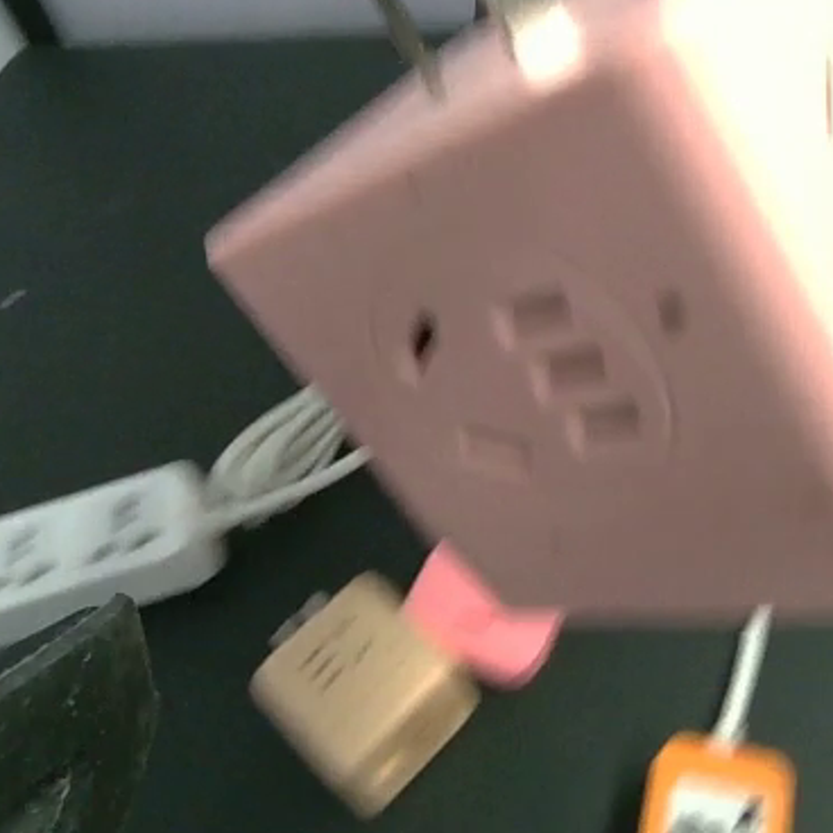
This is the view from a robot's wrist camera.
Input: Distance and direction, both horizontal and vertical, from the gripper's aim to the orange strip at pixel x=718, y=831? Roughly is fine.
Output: 2 inches right, 8 inches down.
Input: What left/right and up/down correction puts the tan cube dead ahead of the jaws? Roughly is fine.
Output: 3 inches left, 7 inches down.
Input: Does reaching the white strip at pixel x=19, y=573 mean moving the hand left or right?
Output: Left.
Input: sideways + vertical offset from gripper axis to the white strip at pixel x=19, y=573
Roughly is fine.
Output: 10 inches left, 7 inches down.
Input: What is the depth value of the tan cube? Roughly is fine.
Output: 13 inches.
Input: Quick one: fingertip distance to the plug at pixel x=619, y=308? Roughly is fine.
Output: 2 inches.
